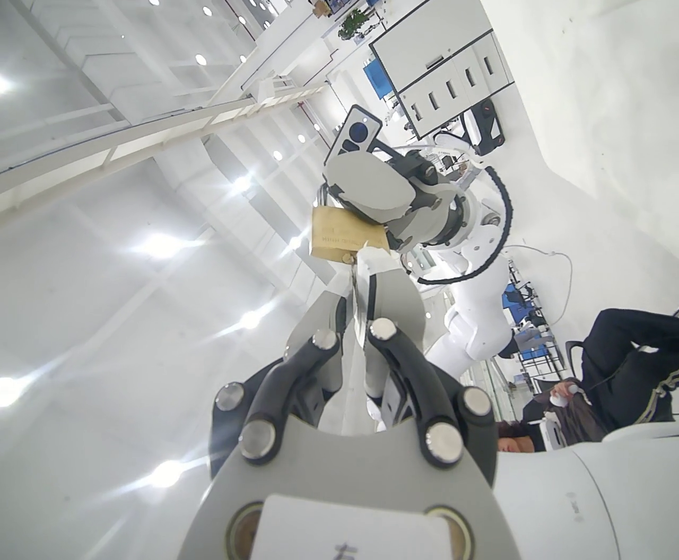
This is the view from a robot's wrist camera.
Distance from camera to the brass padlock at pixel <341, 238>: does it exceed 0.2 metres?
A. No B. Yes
A. No
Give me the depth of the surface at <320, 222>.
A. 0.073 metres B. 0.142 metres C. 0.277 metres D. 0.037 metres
B. 0.142 metres
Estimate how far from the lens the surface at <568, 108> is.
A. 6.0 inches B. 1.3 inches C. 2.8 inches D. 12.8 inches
D. 12.8 inches
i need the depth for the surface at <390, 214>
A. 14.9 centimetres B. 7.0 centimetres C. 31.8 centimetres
A. 14.9 centimetres
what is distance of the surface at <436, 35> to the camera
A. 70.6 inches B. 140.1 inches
A. 70.6 inches
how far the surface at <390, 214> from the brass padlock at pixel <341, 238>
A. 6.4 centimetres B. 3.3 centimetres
B. 3.3 centimetres
